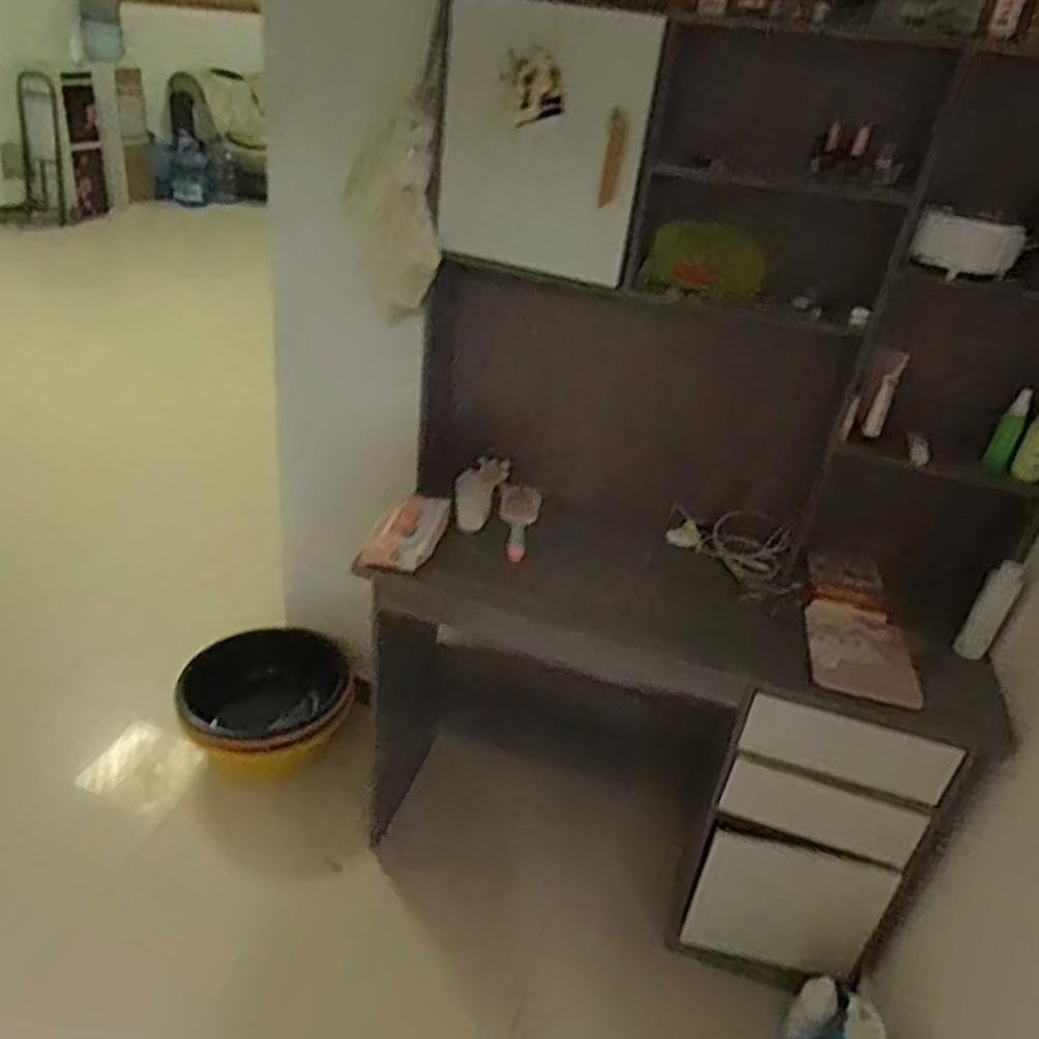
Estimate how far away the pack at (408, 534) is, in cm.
135.7
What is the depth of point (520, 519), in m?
1.404
